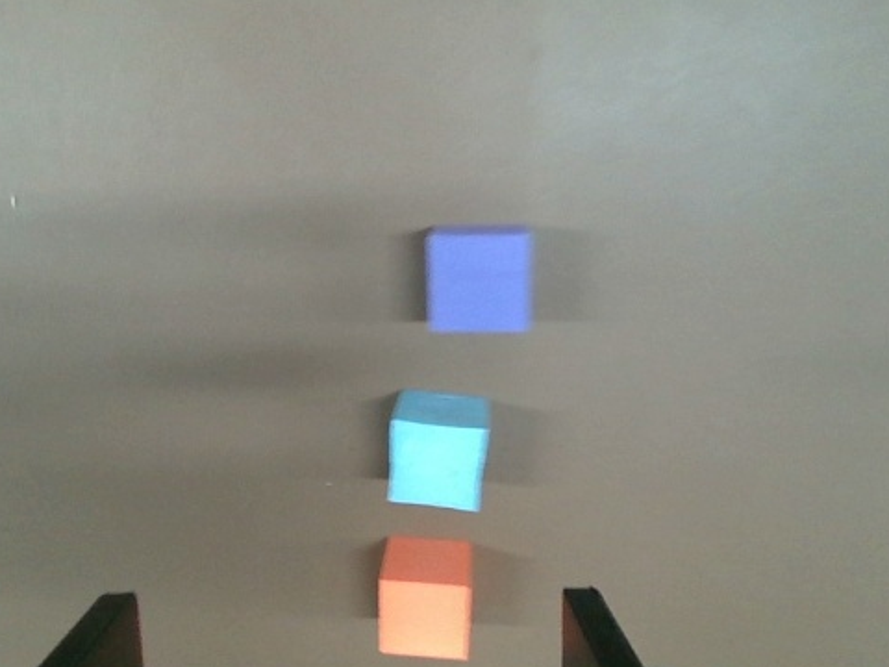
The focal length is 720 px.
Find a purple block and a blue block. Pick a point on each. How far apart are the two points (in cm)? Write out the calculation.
Purple block: pixel (478, 280), depth ≈ 43.0 cm
Blue block: pixel (436, 451), depth ≈ 47.0 cm
Difference across the image ≈ 11.1 cm
Depth difference = 47.0 - 43.0 = 4.0 cm
Straight-line distance = √(difference across the image² + depth difference²) = √(11.1² + 4.0²) = 11.8 cm
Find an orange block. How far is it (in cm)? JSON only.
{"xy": [426, 597], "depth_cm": 49.6}
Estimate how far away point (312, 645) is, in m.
0.585
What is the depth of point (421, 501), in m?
0.482
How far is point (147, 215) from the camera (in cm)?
50.3
